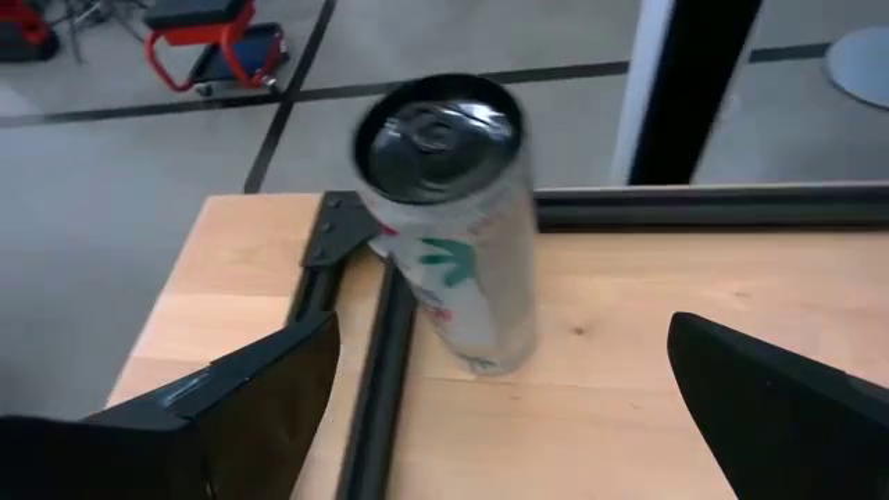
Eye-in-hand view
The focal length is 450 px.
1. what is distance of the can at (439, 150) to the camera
Somewhere near 144mm.
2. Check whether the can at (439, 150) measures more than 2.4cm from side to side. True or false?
True
